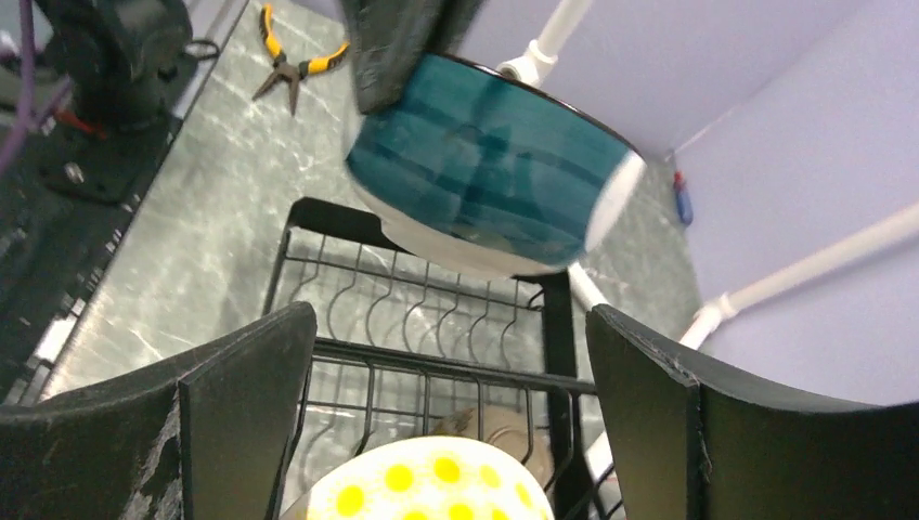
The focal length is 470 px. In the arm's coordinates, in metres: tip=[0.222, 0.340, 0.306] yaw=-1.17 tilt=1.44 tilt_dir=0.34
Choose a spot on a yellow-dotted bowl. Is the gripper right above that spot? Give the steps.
Yellow-dotted bowl: at (429, 477)
Going straight down, the gripper lands at: (400, 363)
Gap right in the picture ≈ 0.008 m
Gap up in the picture ≈ -0.043 m
Picture right, in the arm's axes = (cos(yaw), sin(yaw)) = (cos(-1.17), sin(-1.17)) = (0.390, -0.921)
Picture up, in the arm's axes = (-sin(yaw), cos(yaw)) = (0.921, 0.390)
Move = gap right * picture right + gap up * picture up = 0.008 * (0.390, -0.921) + (-0.043) * (0.921, 0.390) = (-0.036, -0.024) m
Goal = tip + move = (0.222, 0.340) + (-0.036, -0.024) = (0.186, 0.316) m
Distance to move = sqrt((-0.036)^2 + (-0.024)^2) = 0.043 m
Lined up (within 0.02 m)? 0.043 >= 0.02, so no
